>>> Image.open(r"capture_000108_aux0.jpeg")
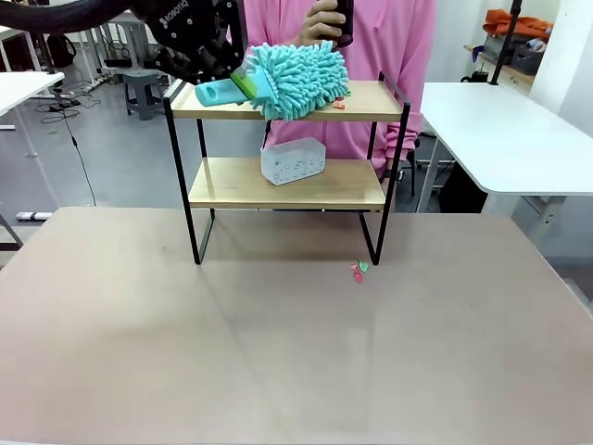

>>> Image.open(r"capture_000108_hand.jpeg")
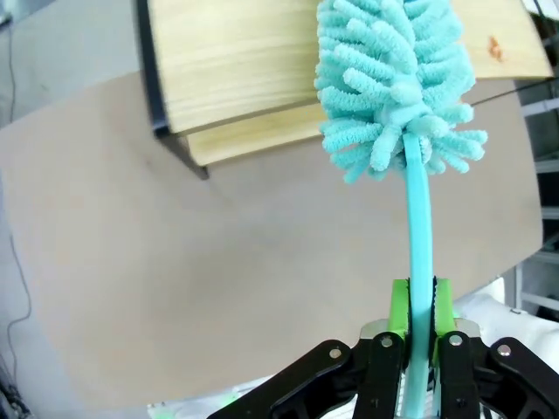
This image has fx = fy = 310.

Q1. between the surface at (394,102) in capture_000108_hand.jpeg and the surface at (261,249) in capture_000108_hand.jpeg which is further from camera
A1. the surface at (261,249) in capture_000108_hand.jpeg

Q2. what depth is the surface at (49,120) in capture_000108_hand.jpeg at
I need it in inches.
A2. 14.6 inches

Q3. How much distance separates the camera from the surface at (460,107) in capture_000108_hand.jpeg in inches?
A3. 5.2 inches

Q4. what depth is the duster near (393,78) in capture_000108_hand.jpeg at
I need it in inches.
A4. 5.2 inches

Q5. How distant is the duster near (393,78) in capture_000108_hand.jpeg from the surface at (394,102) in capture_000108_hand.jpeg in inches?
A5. 0.5 inches

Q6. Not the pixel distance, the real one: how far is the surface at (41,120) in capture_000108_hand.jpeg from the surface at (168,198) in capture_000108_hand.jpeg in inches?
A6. 9.8 inches

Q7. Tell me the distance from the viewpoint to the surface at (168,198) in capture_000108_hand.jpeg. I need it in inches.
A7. 17.7 inches

